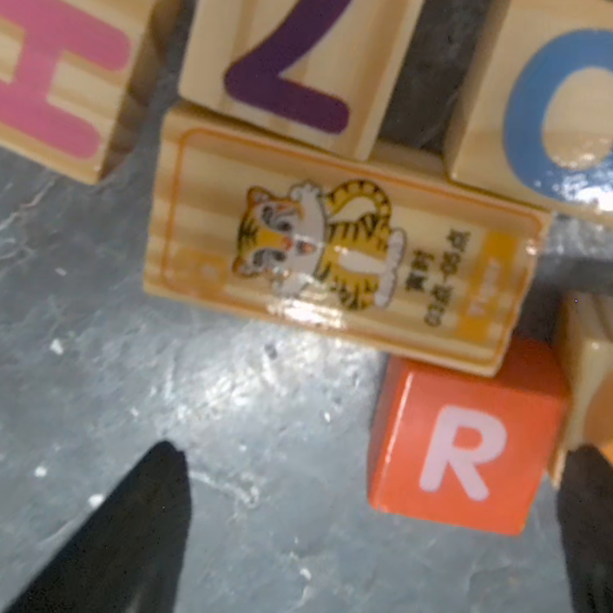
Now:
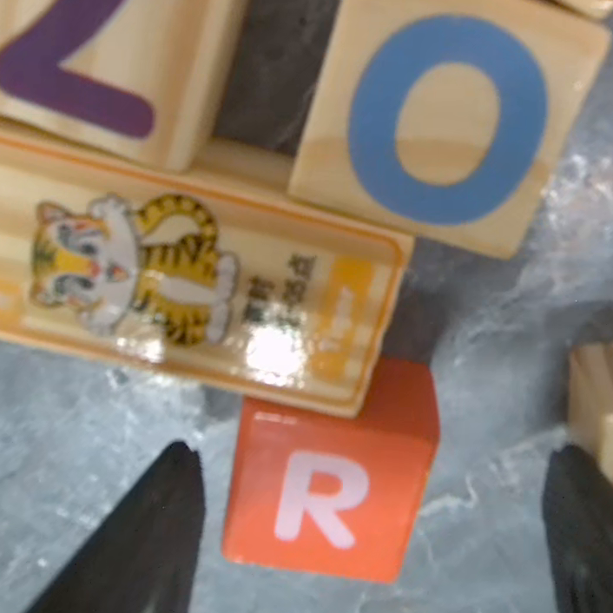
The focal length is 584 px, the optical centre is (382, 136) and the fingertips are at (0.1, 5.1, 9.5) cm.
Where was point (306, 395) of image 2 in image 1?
[454, 356]
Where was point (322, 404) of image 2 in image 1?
[467, 363]
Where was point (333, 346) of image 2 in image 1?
[480, 310]
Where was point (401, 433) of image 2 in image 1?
[534, 391]
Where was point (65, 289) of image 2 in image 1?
[262, 261]
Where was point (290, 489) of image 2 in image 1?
[437, 442]
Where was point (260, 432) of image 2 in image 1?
[414, 389]
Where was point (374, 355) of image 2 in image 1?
[513, 319]
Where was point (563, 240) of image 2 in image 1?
out of view
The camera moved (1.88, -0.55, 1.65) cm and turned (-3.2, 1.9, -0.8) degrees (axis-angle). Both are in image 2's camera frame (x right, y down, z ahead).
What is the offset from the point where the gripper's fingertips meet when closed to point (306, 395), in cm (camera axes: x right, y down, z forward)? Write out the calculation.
Same point in image 1: (454, 356)
Lens distortion: small
Corrected for the turn = (454, 356) rotated by (3.2, -1.9, 0.8) degrees = (430, 320)
Parallax in x = 430 - 306 = 124 px
Pixels from centre = 430 - 382 = 48 px
Depth = (focal length * move right - pixels from centre * move ahead) / parallax = (584 * 1.88 - 48 * 1.65) / 124 = (1097.92 - 79.2) / 124 = 1018.72 / 124 = 8.2 cm
Right of the camera ≈ -1.1 cm
Down from the camera ≈ 3.4 cm
From the fingertips = (right, down, depth) - fingertips = (-1.1, 3.4, 8.2) - (0.1, 5.1, 9.5) = (-1.2, -1.7, -1.3) cm
Between the fingers? no
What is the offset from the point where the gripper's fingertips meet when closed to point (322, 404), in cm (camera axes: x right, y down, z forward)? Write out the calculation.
Same point in image 1: (467, 363)
Lens distortion: small
Corrected for the turn = (467, 363) rotated by (3.2, -1.9, 0.8) degrees = (443, 326)
Parallax in x = 443 - 322 = 121 px
Pixels from centre = 443 - 382 = 61 px
Depth = (focal length * move right - pixels from centre * move ahead) / parallax = (584 * 1.88 - 61 * 1.65) / 121 = (1097.92 - 100.65) / 121 = 997.27 / 121 = 8.2 cm
Right of the camera ≈ -0.8 cm
Down from the camera ≈ 3.5 cm
From the fingertips = (right, down, depth) - fingertips = (-0.8, 3.5, 8.2) - (0.1, 5.1, 9.5) = (-0.9, -1.6, -1.3) cm
Between the fingers? no
